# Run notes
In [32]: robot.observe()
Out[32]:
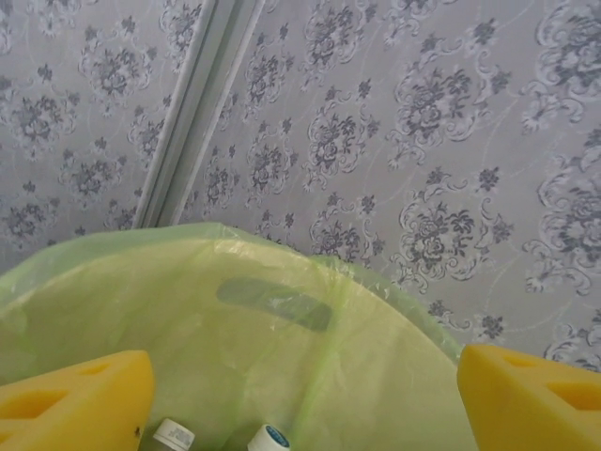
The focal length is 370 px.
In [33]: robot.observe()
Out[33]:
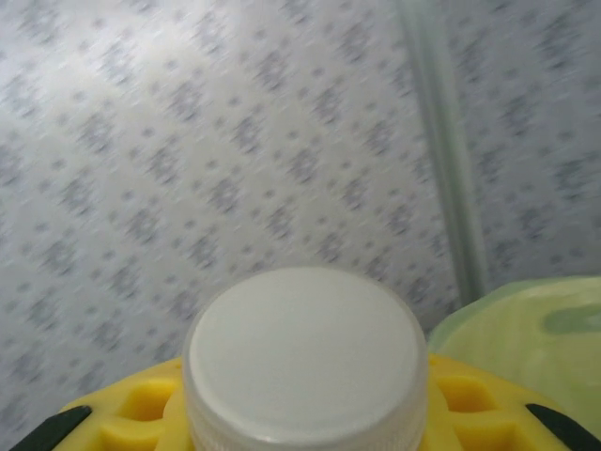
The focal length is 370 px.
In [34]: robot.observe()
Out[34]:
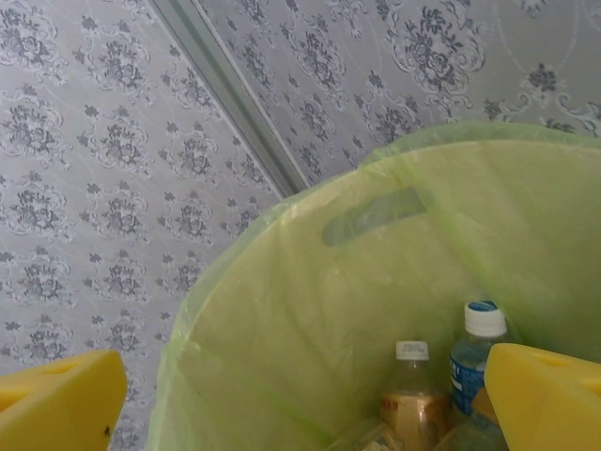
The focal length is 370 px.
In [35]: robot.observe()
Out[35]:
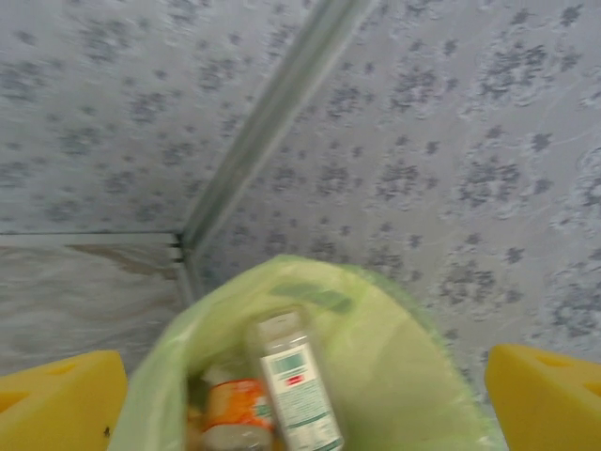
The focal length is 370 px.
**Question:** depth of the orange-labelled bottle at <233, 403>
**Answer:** around 32.6 centimeters

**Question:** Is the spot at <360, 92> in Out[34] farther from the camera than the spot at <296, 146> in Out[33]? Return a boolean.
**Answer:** false

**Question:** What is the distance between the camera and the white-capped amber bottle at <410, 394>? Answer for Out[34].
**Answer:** around 31.4 centimeters

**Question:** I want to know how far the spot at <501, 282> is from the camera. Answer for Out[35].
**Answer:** around 29.1 centimeters

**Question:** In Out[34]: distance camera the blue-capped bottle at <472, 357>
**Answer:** around 30.2 centimeters

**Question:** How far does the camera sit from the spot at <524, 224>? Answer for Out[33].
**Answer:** around 44.8 centimeters

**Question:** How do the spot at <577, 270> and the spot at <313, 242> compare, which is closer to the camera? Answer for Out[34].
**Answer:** the spot at <577, 270>

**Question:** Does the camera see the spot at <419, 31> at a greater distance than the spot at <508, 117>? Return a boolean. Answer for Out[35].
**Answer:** true

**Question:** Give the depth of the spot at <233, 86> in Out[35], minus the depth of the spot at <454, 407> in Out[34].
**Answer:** 12.3 centimeters

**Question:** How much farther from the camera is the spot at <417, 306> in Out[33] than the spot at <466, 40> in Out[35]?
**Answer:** 30.6 centimeters

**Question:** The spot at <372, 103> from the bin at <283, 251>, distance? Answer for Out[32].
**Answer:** around 13.1 centimeters

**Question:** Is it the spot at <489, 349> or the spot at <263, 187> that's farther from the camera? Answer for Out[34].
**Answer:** the spot at <263, 187>

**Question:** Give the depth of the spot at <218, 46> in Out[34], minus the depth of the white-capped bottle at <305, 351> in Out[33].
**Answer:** 34.9 centimeters

